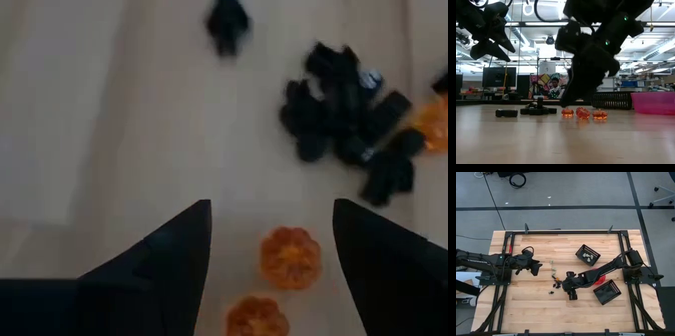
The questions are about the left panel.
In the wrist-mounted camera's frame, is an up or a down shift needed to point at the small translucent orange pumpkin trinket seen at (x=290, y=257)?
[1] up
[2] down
[2]
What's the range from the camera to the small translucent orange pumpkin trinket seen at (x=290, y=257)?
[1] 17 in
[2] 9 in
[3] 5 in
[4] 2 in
[3]
